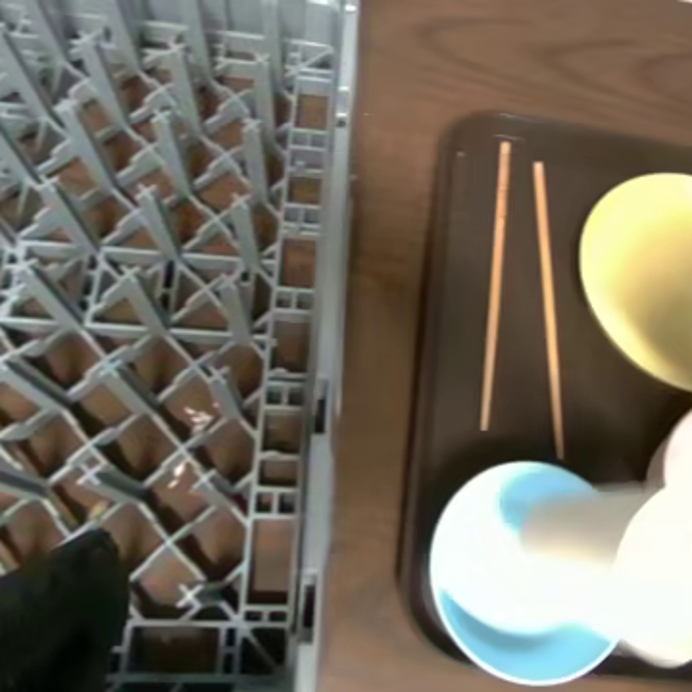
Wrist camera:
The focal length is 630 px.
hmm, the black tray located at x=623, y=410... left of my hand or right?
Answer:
Right
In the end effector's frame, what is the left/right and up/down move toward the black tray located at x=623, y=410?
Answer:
0.150 metres right, 0.164 metres down
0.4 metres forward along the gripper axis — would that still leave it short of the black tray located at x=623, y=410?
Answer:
No
